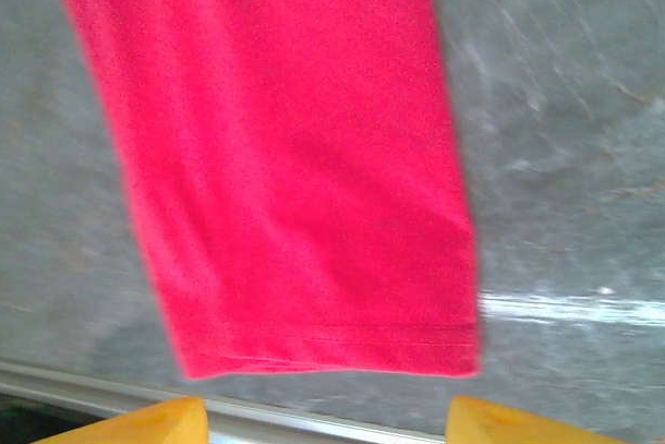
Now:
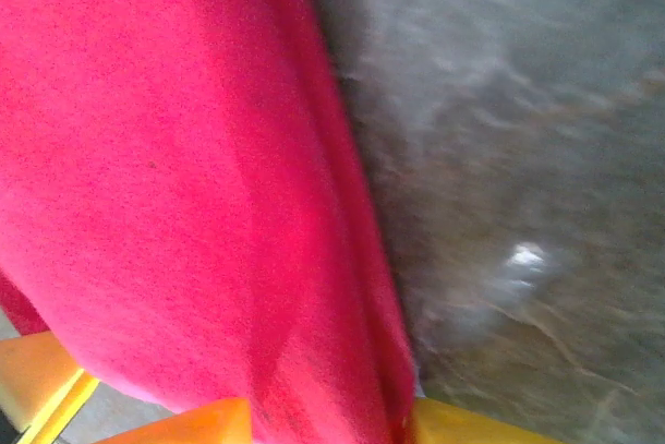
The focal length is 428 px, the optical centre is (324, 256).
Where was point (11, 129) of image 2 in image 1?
out of view
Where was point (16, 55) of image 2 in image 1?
out of view
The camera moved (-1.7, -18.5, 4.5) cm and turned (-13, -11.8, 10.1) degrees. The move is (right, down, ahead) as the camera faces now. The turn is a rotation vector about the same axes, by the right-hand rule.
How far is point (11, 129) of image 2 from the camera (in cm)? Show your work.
Same point in image 1: out of view, so can't triangulate
Depth by eye ≈ 9.2 cm
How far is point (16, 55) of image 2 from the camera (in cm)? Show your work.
Same point in image 1: out of view, so can't triangulate
Depth by eye ≈ 7.9 cm
